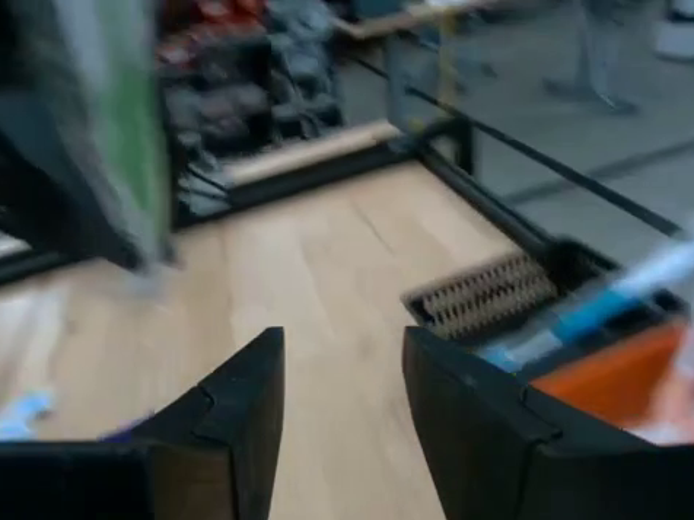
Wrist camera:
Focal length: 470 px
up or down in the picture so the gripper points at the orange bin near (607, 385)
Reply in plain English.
From the wrist cam's viewpoint, getting the tool on the orange bin means going down.
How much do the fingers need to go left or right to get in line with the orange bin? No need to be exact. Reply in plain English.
Taken left-right from the claw, the orange bin is located 18 centimeters to the right.
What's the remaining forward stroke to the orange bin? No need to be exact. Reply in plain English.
The axial distance from the jaws to the orange bin is 14 centimeters.
